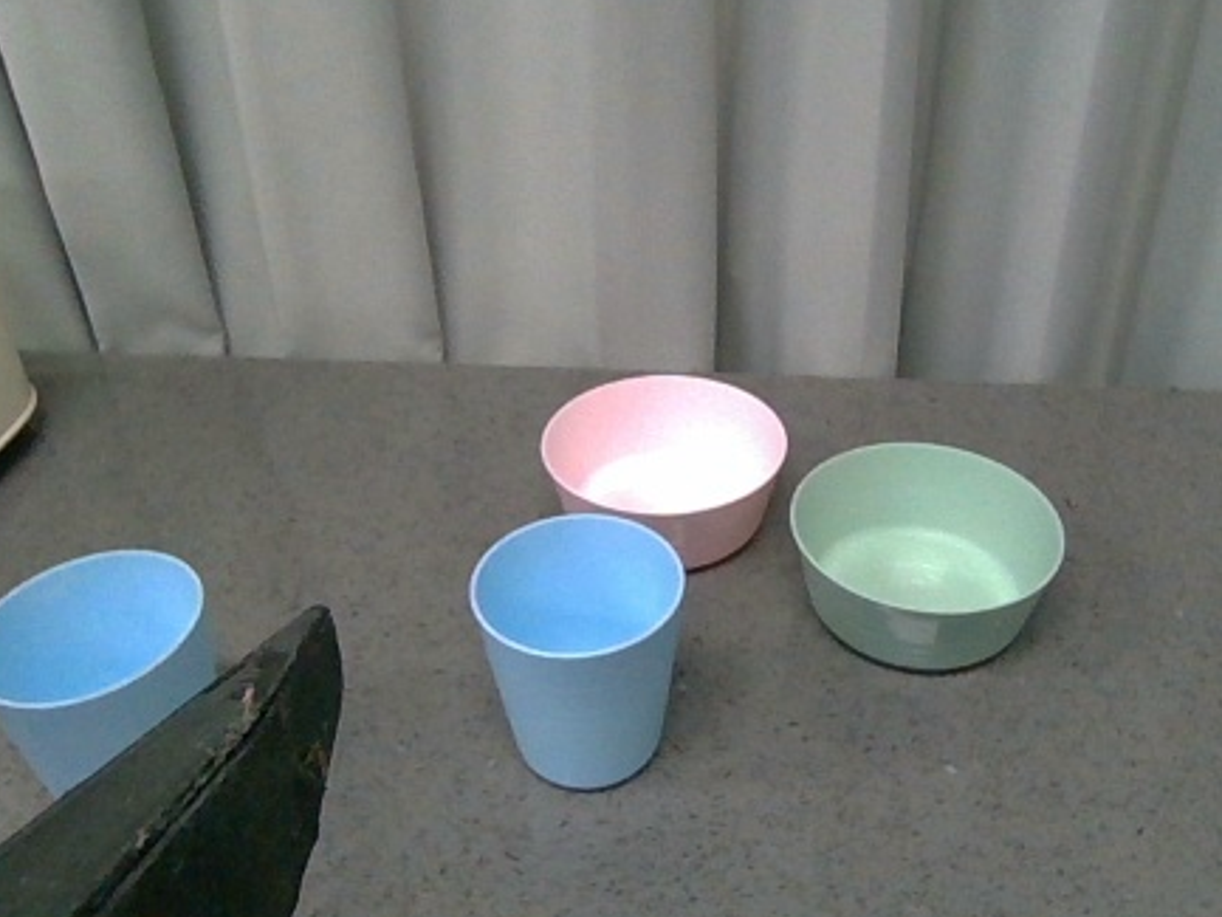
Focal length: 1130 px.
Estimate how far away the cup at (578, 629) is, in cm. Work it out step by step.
Real span ≈ 10.2 cm
Endpoints: (578, 514), (578, 788)
Span in the image = 788 - 514 = 274 px
Distance from the camera = focal length · real span / span in the image = 1130 · 10.2 / 274 = 42.1 cm
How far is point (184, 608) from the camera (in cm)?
42.0
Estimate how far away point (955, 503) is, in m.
0.539
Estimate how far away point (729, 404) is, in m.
0.596
